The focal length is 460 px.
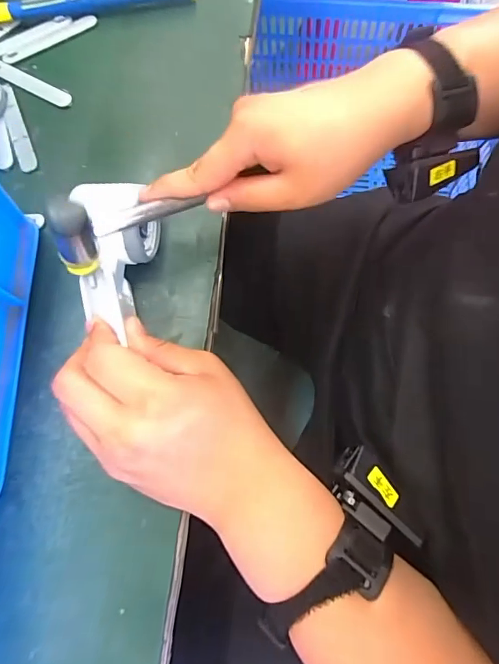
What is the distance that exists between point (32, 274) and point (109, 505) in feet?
0.575

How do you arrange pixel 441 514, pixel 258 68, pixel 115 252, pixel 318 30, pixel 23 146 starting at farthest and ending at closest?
pixel 258 68 → pixel 318 30 → pixel 23 146 → pixel 115 252 → pixel 441 514

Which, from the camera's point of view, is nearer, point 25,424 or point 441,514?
point 441,514

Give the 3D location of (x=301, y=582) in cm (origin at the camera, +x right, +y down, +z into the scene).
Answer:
(3.0, 13.7, 27.8)

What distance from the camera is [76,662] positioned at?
313 millimetres

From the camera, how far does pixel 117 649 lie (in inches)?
12.40

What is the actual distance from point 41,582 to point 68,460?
2.80 inches

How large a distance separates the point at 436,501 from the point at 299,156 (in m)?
0.233

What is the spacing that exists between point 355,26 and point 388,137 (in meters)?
0.812

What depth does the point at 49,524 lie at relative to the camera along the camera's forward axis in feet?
1.083

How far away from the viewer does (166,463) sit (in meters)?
0.275

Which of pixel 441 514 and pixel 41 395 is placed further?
pixel 41 395

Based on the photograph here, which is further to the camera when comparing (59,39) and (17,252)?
(59,39)

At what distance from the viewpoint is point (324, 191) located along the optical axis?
11.31 inches

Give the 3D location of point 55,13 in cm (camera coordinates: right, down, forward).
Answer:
(-18.8, -31.1, 42.0)

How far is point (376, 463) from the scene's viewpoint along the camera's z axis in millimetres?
328

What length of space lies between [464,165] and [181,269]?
0.228 m

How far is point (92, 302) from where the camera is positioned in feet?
1.031

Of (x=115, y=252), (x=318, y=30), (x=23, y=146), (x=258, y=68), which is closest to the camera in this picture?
(x=115, y=252)

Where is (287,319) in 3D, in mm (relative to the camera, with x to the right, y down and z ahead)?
(49, -20, 582)

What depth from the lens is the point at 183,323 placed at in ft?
1.170

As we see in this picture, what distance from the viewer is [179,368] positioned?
0.304 metres

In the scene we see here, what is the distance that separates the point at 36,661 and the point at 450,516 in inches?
10.36
